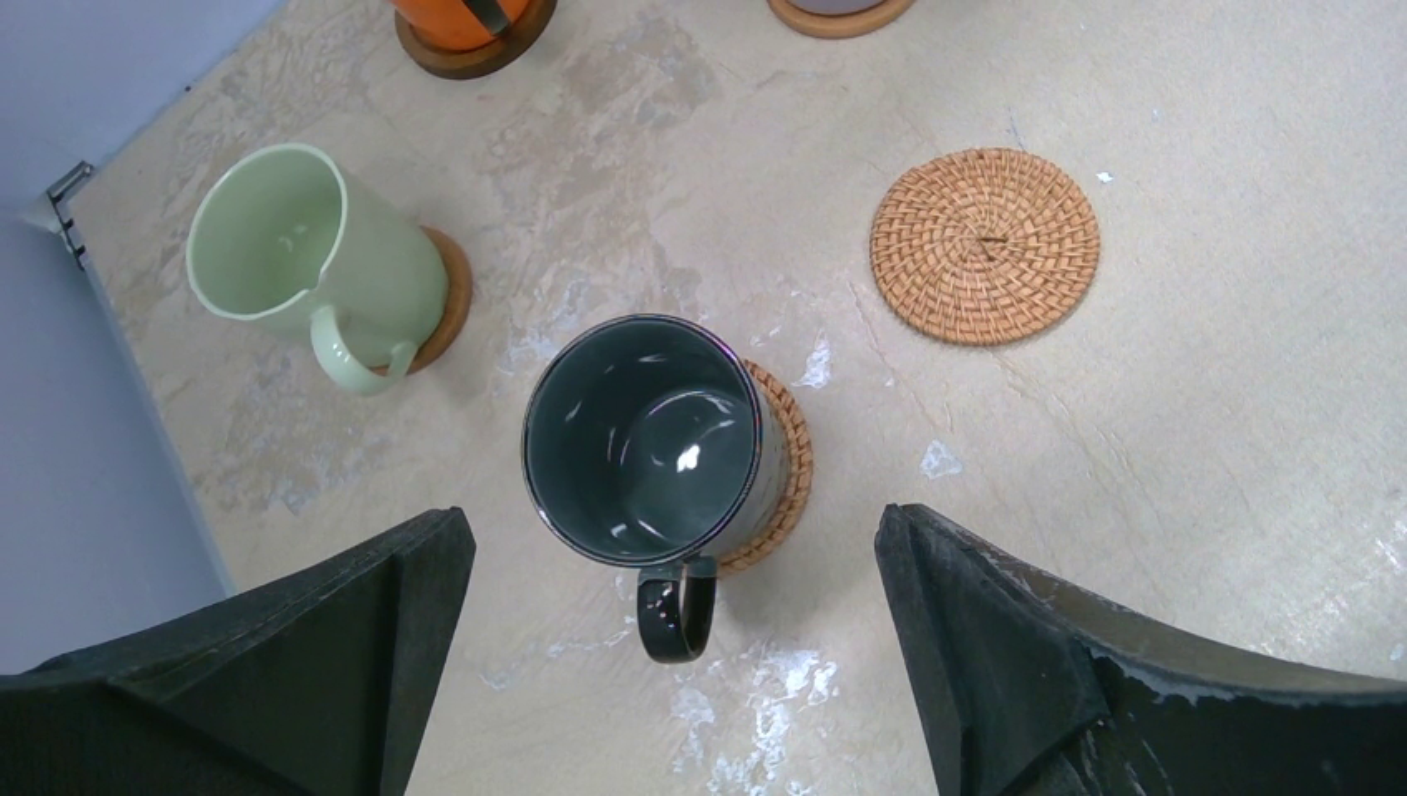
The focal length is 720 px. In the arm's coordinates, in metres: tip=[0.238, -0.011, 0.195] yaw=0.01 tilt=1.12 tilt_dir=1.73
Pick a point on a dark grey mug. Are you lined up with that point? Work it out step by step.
Dark grey mug: at (652, 430)
Going straight down, the gripper lands at: (808, 567)
Error right in the picture ≈ -0.068 m
Error up in the picture ≈ 0.062 m
Picture right, in the arm's axes = (cos(yaw), sin(yaw)) = (cos(0.01), sin(0.01)) = (1.000, 0.010)
Picture up, in the arm's axes = (-sin(yaw), cos(yaw)) = (-0.010, 1.000)
Move = error right × picture right + error up × picture up = -0.068 × (1.000, 0.010) + 0.062 × (-0.010, 1.000) = (-0.069, 0.061) m
Target = tip + move = (0.238, -0.011) + (-0.069, 0.061) = (0.169, 0.050) m
Distance to move = √((-0.069)² + 0.061²) = 0.092 m
Lined up (within 0.02 m)? 0.092 ≥ 0.02, so no
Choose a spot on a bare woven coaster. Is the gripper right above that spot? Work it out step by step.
Bare woven coaster: at (984, 232)
Going straight down, the gripper lands at: (808, 567)
Error right in the picture ≈ 0.086 m
Error up in the picture ≈ 0.148 m
Picture right, in the arm's axes = (cos(yaw), sin(yaw)) = (cos(0.01), sin(0.01)) = (1.000, 0.010)
Picture up, in the arm's axes = (-sin(yaw), cos(yaw)) = (-0.010, 1.000)
Move = error right × picture right + error up × picture up = 0.086 × (1.000, 0.010) + 0.148 × (-0.010, 1.000) = (0.085, 0.149) m
Target = tip + move = (0.238, -0.011) + (0.085, 0.149) = (0.323, 0.138) m
Distance to move = √(0.085² + 0.149²) = 0.172 m
Lined up (within 0.02 m)? 0.172 ≥ 0.02, so no
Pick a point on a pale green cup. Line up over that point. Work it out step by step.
Pale green cup: at (329, 297)
Going straight down, the gripper lands at: (808, 567)
Error right in the picture ≈ -0.195 m
Error up in the picture ≈ 0.112 m
Picture right, in the arm's axes = (cos(yaw), sin(yaw)) = (cos(0.01), sin(0.01)) = (1.000, 0.010)
Picture up, in the arm's axes = (-sin(yaw), cos(yaw)) = (-0.010, 1.000)
Move = error right × picture right + error up × picture up = -0.195 × (1.000, 0.010) + 0.112 × (-0.010, 1.000) = (-0.196, 0.110) m
Target = tip + move = (0.238, -0.011) + (-0.196, 0.110) = (0.042, 0.099) m
Distance to move = √((-0.196)² + 0.110²) = 0.225 m
Lined up before the move (within 0.02 m)? 0.225 ≥ 0.02, so no
